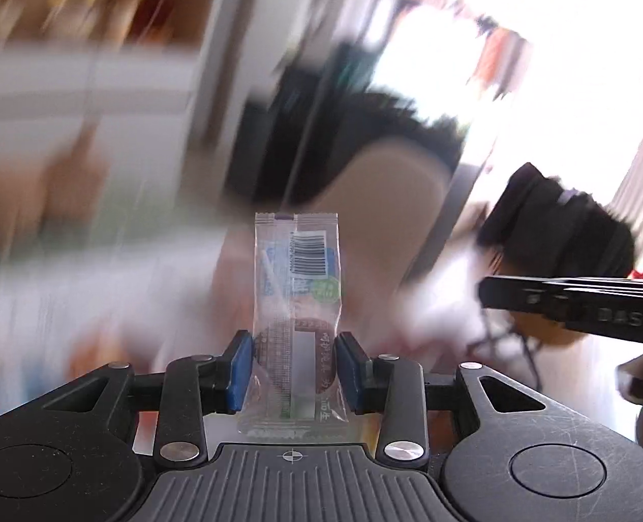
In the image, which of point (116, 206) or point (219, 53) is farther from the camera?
point (219, 53)

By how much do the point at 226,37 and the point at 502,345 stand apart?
2.987 meters

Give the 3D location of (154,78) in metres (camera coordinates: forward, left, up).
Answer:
(1.137, 0.580, 0.644)

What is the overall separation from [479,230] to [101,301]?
1657 millimetres

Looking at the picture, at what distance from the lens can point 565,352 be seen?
7.168 feet

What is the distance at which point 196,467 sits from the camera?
0.057 metres

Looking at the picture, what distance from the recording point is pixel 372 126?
2.084m

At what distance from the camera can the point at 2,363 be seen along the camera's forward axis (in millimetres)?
241

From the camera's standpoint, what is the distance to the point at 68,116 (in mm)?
977

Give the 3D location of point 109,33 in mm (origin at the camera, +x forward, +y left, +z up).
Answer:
(991, 718, 790)

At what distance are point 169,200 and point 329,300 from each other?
1.829 feet

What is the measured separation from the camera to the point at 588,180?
111.31 inches

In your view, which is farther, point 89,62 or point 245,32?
point 245,32

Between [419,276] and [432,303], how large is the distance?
9.79 inches

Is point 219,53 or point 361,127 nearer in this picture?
point 361,127

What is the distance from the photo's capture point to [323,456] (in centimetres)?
6.2

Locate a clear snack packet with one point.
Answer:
[297,300]

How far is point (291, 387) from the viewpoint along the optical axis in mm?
131
